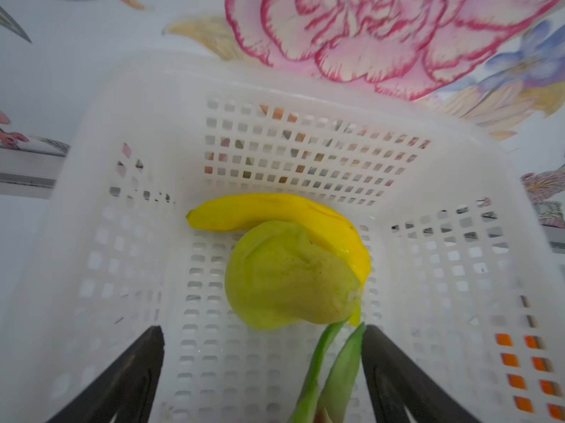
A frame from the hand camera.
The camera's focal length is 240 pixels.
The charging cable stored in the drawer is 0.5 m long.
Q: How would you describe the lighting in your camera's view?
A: Dim and soft, slightly hazy
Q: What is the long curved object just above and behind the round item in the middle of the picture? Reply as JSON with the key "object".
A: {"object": "banana"}
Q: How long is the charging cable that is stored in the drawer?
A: 0.5 m
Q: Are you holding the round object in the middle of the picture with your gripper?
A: No, my two fingers are spread apart and are not holding it.
Q: Depth reading at pixel (174, 342)?
A: The camera sees pixel (174, 342) at a depth of 165 mm.
Q: Please tell me the depth of pixel (200, 81) as seen from the camera.
A: In this image, the depth of pixel (200, 81) is roughly 130 mm.
